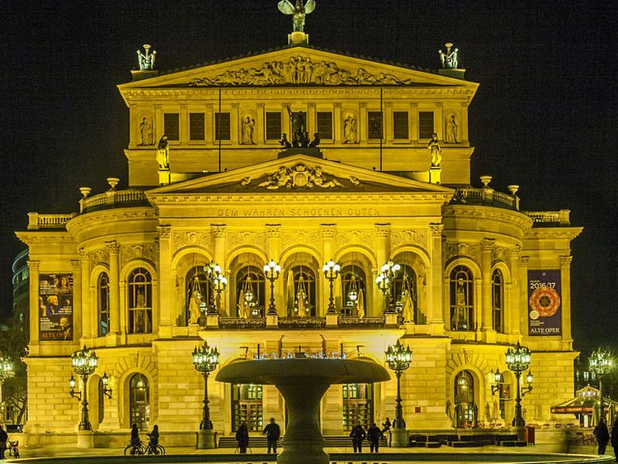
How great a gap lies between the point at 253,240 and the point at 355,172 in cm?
618

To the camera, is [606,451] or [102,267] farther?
[102,267]

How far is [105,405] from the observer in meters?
77.3

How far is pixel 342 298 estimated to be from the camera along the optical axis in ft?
241

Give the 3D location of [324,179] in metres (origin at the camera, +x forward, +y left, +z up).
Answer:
(72.08, -0.79, 2.63)

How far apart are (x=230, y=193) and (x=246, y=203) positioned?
94cm

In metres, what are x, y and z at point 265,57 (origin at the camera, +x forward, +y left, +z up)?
(79.89, 2.43, 9.69)

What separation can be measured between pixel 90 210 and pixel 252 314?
12889 mm

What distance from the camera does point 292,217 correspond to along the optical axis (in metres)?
72.4

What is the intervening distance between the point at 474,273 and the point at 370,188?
358 inches

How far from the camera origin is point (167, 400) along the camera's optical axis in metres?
71.9

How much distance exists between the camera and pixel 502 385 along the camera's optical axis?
256 feet

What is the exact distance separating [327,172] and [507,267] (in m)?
13.3

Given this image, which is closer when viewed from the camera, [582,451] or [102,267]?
[582,451]

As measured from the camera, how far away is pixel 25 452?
6758cm

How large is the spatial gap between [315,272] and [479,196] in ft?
34.9

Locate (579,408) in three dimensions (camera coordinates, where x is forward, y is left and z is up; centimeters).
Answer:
(7249, -1368, -890)

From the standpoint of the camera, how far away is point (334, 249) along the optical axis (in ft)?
237

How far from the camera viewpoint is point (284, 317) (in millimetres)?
71047

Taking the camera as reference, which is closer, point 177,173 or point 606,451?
point 606,451

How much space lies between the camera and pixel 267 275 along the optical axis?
68439 mm
